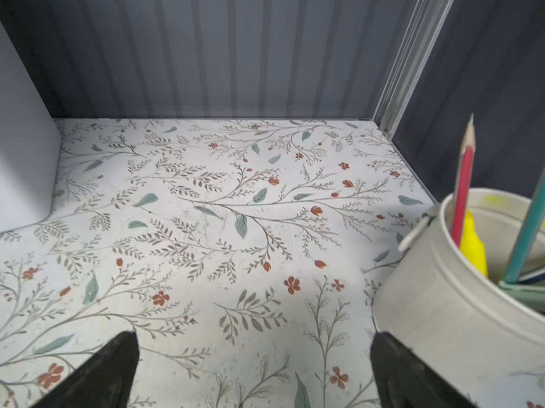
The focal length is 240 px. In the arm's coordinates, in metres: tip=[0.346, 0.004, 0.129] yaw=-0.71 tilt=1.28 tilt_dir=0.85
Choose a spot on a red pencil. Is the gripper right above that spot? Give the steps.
Red pencil: at (463, 175)
Spot straight below the gripper: (246, 406)
Gap right in the picture ≈ 0.134 m
Gap up in the picture ≈ 0.088 m
Picture right, in the arm's axes = (cos(yaw), sin(yaw)) = (cos(-0.71), sin(-0.71)) = (0.758, -0.652)
Picture up, in the arm's axes = (-sin(yaw), cos(yaw)) = (0.652, 0.758)
Move = gap right × picture right + gap up × picture up = 0.134 × (0.758, -0.652) + 0.088 × (0.652, 0.758) = (0.159, -0.021) m
Target = tip + move = (0.346, 0.004) + (0.159, -0.021) = (0.505, -0.017) m
Distance to move = √(0.159² + (-0.021)²) = 0.160 m
Lined up (within 0.02 m)? 0.160 ≥ 0.02, so no
